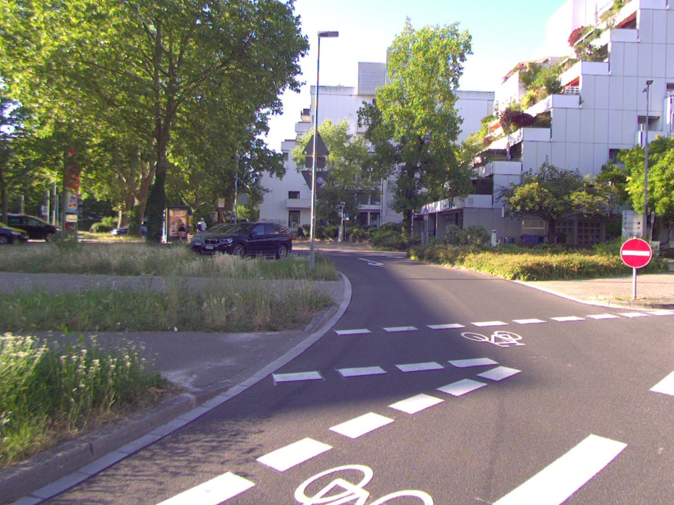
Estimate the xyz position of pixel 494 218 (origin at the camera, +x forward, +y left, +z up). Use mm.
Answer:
(41494, -12949, 2677)

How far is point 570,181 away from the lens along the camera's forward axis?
3888 centimetres

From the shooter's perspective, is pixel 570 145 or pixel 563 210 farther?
pixel 570 145

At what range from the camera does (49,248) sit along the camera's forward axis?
16084mm

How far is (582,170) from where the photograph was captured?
4121cm

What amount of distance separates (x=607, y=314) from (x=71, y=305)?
28.0 ft

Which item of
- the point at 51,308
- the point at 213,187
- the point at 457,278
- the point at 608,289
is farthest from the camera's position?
the point at 213,187

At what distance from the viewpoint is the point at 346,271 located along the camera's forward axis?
54.4 feet

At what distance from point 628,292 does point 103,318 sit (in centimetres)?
1030

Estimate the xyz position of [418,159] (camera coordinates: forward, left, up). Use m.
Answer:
(38.16, -6.20, 6.76)

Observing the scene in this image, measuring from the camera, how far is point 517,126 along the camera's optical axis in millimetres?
42451

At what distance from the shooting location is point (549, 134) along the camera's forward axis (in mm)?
41073

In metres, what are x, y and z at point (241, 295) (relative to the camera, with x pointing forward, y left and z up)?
(8.61, 1.57, -0.69)

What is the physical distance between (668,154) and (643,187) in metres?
2.94

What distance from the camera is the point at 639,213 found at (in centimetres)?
3442

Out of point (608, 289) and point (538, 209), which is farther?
point (538, 209)

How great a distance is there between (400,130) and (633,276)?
22867mm

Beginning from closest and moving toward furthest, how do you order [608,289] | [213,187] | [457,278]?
[608,289], [457,278], [213,187]

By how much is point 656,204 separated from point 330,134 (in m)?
41.3

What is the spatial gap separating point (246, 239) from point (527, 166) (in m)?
28.3

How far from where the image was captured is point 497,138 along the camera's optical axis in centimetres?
4835

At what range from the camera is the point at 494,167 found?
4132 cm
